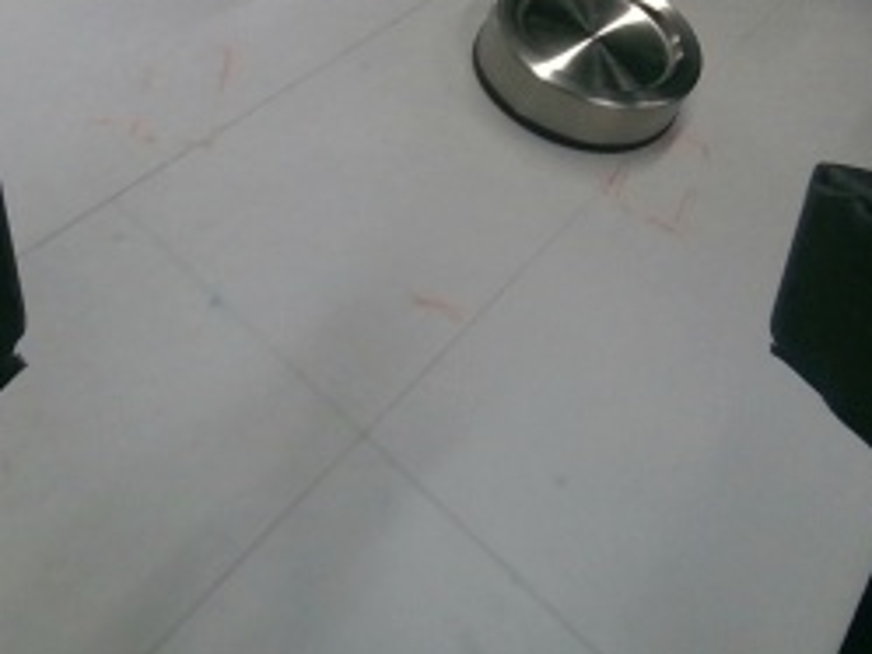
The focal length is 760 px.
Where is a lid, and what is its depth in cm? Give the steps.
Position in the image: (586, 50)
Endpoints: (490, 8), (681, 104)
Size in the image = √((681 - 490)² + (104 - 8)²) = 214 px
Actual size ≈ 6.7 cm
Depth = focal length × actual size / size in the image = 760 × 6.7 / 214 = 23.8 cm
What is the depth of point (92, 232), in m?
0.198
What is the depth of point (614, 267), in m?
0.218
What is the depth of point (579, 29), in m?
0.251
